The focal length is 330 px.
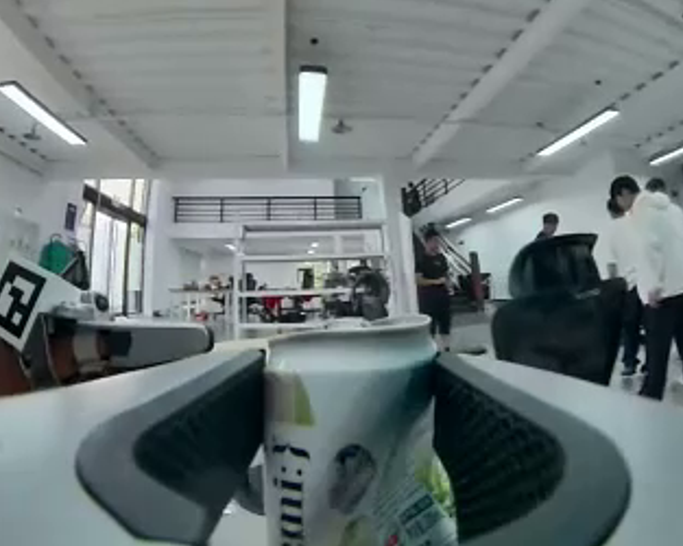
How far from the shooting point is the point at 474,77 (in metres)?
2.561

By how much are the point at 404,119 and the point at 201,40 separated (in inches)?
90.33

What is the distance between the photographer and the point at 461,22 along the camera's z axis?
1.851 meters

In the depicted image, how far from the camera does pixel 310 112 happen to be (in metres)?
2.487

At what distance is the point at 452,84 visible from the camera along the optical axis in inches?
105.41

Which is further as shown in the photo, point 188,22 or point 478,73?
point 478,73

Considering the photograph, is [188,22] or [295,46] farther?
[295,46]

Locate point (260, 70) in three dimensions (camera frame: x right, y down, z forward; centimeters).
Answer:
(-70.9, -166.9, 239.5)

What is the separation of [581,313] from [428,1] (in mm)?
2095

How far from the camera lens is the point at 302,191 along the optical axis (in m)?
5.515

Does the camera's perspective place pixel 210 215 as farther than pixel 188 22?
Yes

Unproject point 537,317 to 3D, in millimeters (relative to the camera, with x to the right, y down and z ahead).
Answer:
(487, 129, 764)

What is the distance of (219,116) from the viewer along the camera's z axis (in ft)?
10.266

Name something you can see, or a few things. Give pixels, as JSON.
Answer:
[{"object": "can", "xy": [350, 520]}]

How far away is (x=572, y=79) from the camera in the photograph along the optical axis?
97.29 inches

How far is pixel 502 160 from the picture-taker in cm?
460.7

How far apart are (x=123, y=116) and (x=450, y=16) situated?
3.318 meters

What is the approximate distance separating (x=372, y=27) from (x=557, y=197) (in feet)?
14.144
